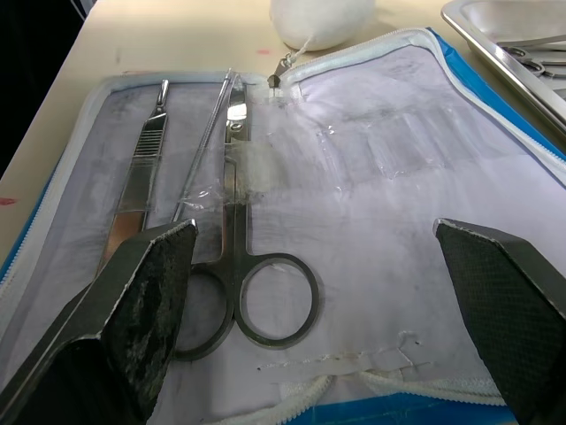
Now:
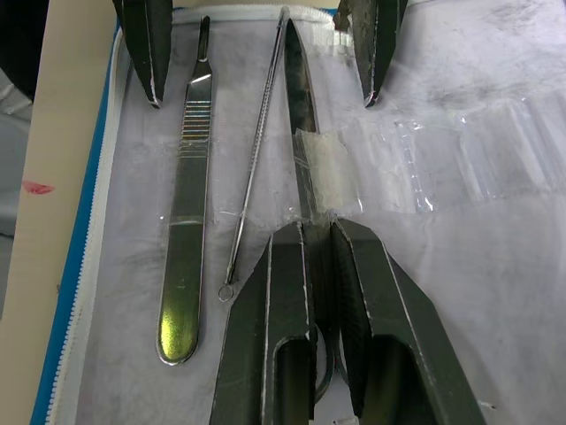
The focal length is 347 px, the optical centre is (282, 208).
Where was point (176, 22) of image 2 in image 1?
[143, 83]
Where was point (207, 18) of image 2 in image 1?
[166, 80]
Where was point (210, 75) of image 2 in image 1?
[165, 114]
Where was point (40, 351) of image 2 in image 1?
out of view
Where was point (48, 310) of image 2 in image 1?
out of view
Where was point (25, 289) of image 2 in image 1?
out of view
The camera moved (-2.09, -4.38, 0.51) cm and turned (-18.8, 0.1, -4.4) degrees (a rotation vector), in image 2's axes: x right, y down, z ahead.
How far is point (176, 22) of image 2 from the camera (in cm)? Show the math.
Match in image 1: (143, 83)
Lens distortion: small
Corrected for the turn = (143, 83) rotated by (18.8, -0.1, 4.4) degrees = (130, -83)
Parallax in y = -83 - 22 = -105 px
Pixels from centre = -83 - 208 = -291 px
Depth = (focal length × move down - pixels from centre × move ahead) / parallax = (347 × (-4.38) - (-291) × 0.51) / (-105) = (-1519.86 - (-148.41)) / (-105) = -1371.45 / (-105) = 13.1 cm
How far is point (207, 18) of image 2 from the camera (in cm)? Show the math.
Match in image 1: (166, 80)
Lens distortion: small
Corrected for the turn = (166, 80) rotated by (18.8, -0.1, 4.4) degrees = (158, -85)
Parallax in y = -85 - 18 = -103 px
Pixels from centre = -85 - 208 = -293 px
Depth = (focal length × move down - pixels from centre × move ahead) / parallax = (347 × (-4.38) - (-293) × 0.51) / (-103) = (-1519.86 - (-149.43)) / (-103) = -1370.43 / (-103) = 13.3 cm
